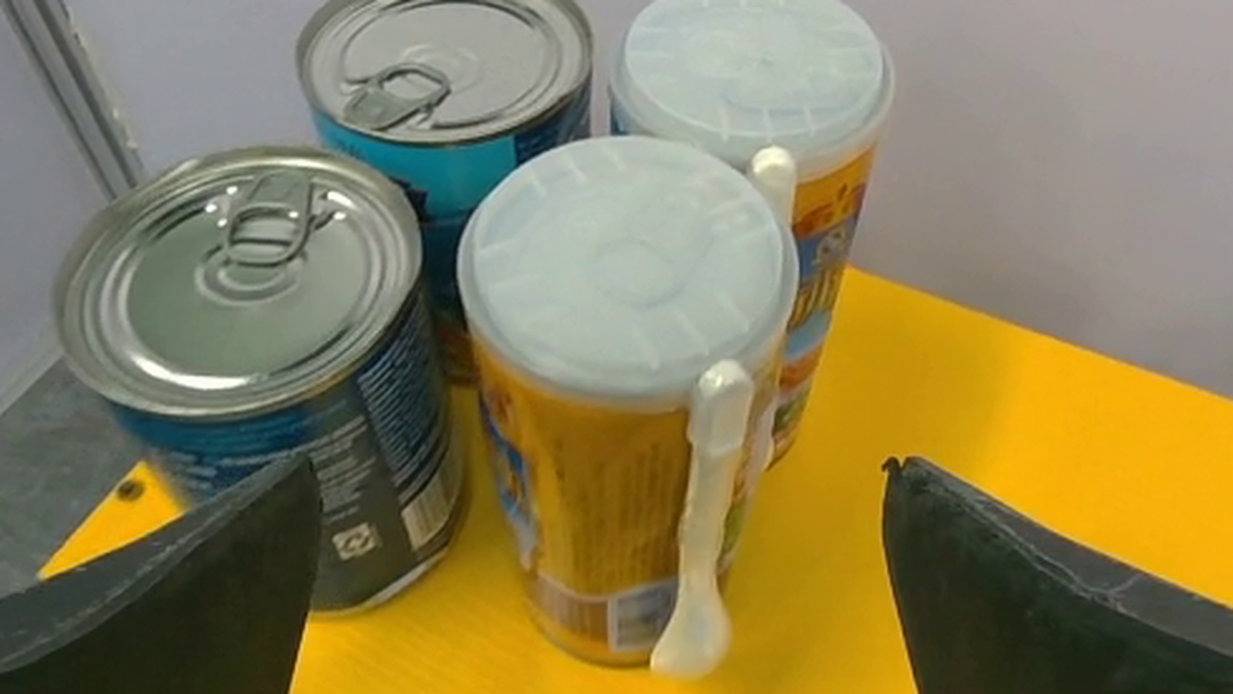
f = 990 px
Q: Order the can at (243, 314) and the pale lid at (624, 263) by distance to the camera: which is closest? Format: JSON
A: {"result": "pale lid"}
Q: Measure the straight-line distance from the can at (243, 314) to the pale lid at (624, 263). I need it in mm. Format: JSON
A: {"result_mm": 97}
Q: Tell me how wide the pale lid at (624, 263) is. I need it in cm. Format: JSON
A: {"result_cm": 6.4}
